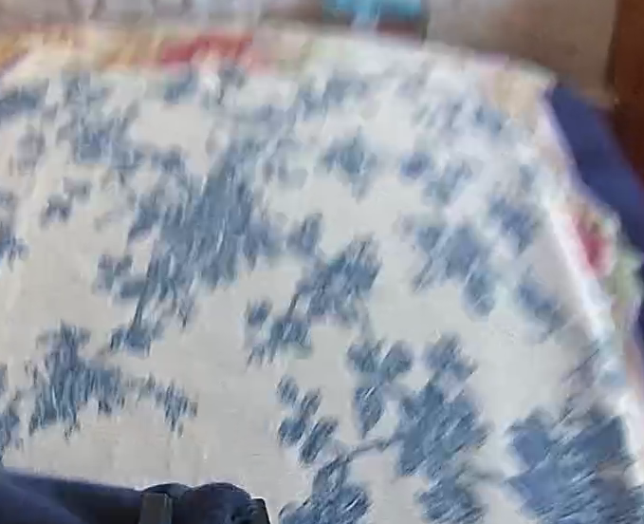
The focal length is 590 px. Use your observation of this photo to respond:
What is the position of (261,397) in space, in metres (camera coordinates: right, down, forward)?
(-0.017, 0.039, 0.165)

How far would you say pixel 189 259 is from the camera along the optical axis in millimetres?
212

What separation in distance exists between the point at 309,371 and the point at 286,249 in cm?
6.0

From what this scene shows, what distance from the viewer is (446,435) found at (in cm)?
15.8

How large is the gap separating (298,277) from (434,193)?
3.25 inches

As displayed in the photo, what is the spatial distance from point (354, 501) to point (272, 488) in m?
0.022

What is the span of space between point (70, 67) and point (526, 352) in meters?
1.173

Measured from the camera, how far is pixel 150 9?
76.01 inches

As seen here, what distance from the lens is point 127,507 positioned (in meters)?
0.113

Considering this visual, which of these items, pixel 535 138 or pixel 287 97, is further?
pixel 535 138

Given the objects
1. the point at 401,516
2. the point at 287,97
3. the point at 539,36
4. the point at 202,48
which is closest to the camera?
the point at 401,516

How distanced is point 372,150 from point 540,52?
1907 millimetres

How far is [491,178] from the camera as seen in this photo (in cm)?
26.5

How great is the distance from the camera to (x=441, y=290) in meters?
0.204

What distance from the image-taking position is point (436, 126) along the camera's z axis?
304 millimetres

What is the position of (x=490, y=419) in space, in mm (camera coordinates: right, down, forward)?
(51, 44, 164)

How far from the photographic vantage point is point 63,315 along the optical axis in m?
0.186

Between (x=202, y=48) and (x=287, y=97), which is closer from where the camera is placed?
(x=287, y=97)

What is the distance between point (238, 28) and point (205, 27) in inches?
3.19

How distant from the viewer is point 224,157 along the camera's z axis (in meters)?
0.274

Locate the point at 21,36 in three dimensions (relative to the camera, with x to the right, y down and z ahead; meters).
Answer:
(-0.707, -0.596, 1.252)

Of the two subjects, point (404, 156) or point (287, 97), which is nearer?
point (404, 156)

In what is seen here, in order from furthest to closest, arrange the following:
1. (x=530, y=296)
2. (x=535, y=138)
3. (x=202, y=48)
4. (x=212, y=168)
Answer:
(x=202, y=48)
(x=535, y=138)
(x=212, y=168)
(x=530, y=296)
